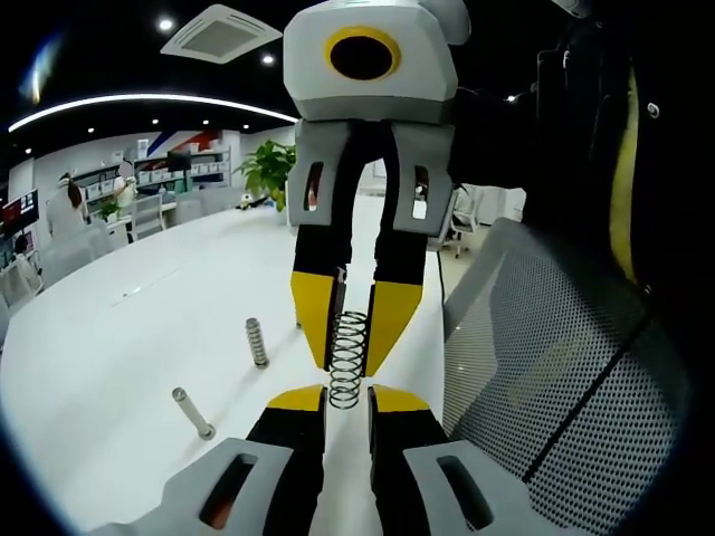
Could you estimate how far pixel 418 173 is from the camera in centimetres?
10.1

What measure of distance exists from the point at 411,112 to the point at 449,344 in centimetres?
27.8

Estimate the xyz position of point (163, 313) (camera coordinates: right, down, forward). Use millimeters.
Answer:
(-311, 59, 293)

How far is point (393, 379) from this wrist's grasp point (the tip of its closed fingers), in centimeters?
12.1

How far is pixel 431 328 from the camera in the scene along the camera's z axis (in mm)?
299

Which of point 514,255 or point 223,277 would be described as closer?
point 514,255

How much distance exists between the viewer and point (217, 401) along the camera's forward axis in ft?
0.58

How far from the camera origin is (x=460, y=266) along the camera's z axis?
2.62 metres

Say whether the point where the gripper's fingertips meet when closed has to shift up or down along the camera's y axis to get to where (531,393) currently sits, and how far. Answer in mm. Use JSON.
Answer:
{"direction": "down", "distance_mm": 29}

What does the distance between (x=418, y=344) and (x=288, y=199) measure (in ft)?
0.76

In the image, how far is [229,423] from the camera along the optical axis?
6.17 inches

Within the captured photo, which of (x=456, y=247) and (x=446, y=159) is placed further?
(x=456, y=247)

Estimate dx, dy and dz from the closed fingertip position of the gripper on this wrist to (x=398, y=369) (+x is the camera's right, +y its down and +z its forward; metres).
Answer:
(0.045, 0.039, 0.119)

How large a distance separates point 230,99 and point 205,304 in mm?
5245

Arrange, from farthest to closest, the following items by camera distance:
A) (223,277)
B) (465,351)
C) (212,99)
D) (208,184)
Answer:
1. (208,184)
2. (212,99)
3. (223,277)
4. (465,351)

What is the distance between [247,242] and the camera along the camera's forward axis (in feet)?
2.08

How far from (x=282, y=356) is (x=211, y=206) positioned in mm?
2141

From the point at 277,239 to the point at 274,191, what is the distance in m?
0.21

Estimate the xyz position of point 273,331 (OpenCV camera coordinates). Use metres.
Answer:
(-0.102, 0.069, 0.286)

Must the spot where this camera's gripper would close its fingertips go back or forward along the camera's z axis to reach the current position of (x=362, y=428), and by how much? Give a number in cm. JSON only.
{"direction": "forward", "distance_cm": 5.3}

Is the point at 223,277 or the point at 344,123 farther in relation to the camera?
the point at 223,277

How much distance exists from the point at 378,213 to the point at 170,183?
4.86 meters

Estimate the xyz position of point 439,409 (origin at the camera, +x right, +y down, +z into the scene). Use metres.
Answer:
(0.081, 0.123, 0.184)

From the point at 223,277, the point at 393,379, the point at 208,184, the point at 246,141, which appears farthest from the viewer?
the point at 246,141

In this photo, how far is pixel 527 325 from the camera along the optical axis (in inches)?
6.70

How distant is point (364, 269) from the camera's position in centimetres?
47.4

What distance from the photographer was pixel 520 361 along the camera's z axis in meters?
0.16
